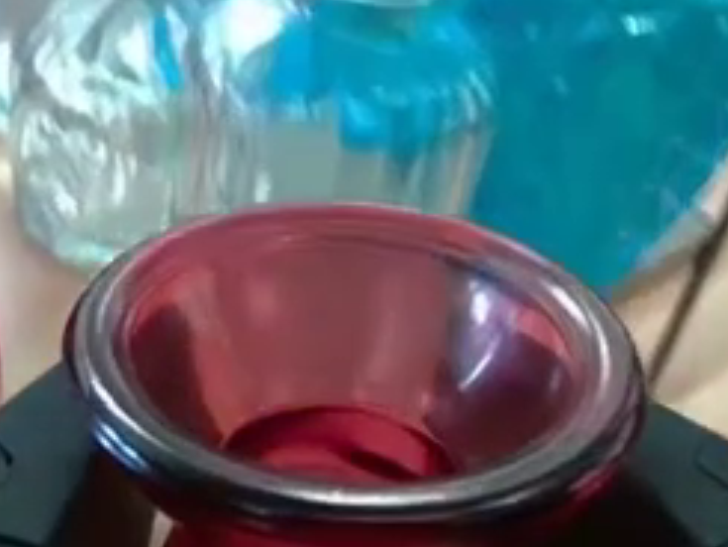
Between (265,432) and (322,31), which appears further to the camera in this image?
(322,31)

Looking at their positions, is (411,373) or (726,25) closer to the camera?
(411,373)

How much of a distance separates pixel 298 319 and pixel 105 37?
0.144 m

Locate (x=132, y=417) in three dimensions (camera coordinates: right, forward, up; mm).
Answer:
(-16, 68, -10)

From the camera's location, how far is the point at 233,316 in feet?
0.284

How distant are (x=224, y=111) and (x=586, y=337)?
0.109 meters

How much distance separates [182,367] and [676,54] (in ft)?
0.516

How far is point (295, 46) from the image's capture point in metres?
0.169

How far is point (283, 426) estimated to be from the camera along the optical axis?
0.289ft

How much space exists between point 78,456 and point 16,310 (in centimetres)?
15.9

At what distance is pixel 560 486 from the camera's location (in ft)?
0.228

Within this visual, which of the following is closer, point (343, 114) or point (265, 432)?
point (265, 432)

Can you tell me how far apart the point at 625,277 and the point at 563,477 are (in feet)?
0.674

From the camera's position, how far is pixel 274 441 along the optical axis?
0.087m

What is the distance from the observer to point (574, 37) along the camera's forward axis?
0.210 m

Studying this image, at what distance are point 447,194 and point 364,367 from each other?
93mm

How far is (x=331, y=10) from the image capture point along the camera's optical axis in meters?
0.165

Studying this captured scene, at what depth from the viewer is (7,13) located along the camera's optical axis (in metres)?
0.251

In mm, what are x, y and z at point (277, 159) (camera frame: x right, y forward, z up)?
(-16, 173, 21)

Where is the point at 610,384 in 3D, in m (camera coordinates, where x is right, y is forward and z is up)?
(0.019, 0.079, -0.008)

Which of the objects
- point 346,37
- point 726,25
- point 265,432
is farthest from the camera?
point 726,25

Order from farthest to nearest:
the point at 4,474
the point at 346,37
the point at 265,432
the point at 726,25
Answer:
the point at 726,25
the point at 346,37
the point at 265,432
the point at 4,474

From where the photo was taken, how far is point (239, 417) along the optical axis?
0.087 meters
